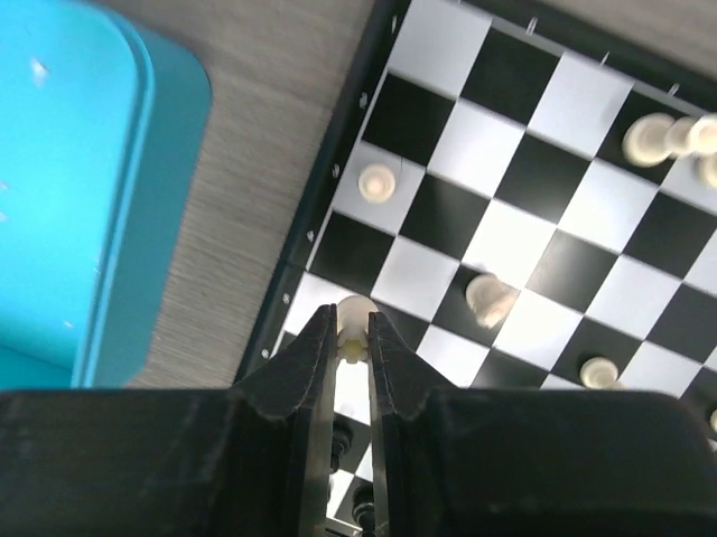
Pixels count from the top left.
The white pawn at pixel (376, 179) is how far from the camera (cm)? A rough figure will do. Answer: 19
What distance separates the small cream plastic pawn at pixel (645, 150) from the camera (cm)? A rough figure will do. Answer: 17
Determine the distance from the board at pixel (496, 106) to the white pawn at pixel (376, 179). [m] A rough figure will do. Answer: 0.06
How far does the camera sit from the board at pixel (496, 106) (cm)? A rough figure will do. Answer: 18
